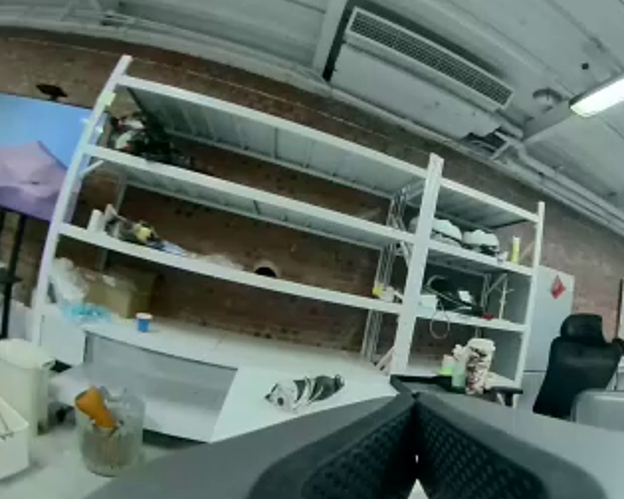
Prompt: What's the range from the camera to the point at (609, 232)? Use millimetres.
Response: Approximately 2712 millimetres.

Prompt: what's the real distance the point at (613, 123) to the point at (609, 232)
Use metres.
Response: 2.010 metres

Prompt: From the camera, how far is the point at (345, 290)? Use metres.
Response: The point at (345, 290) sits about 2.240 metres away.

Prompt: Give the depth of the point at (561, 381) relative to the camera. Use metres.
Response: About 1.260 metres.

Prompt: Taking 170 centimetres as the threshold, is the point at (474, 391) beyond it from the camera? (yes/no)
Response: no

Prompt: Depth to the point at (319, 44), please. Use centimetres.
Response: Its depth is about 198.5 centimetres.

